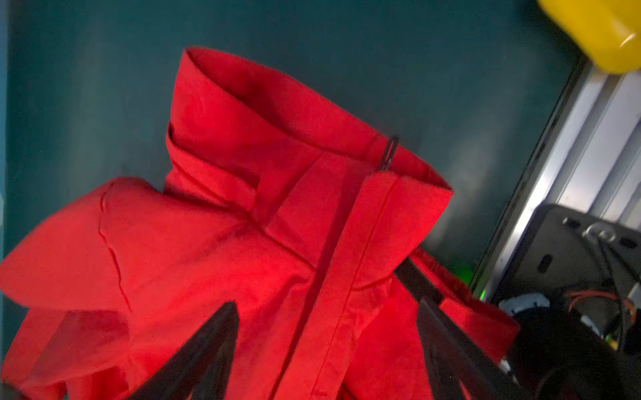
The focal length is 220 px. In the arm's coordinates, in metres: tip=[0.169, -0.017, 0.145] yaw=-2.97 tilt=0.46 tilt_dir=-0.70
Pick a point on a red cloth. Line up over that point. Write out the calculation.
Red cloth: pixel (277, 225)
Where the gripper would land: (345, 255)
Offset right in the image ≈ -0.056 m
Offset up in the image ≈ 0.011 m
Image right, in the arm's axes = (cos(yaw), sin(yaw)) = (cos(-2.97), sin(-2.97)) = (-0.985, -0.171)
Image up, in the arm's axes = (-sin(yaw), cos(yaw)) = (0.171, -0.985)
Move = offset right × image right + offset up × image up = -0.056 × (-0.985, -0.171) + 0.011 × (0.171, -0.985) = (0.057, -0.001) m
New position = tip + move = (0.169, -0.017) + (0.057, -0.001) = (0.226, -0.018) m
Distance to move = √(0.057² + (-0.001)²) = 0.057 m
Lined up to begin with (within 0.02 m)? 0.057 ≥ 0.02, so no
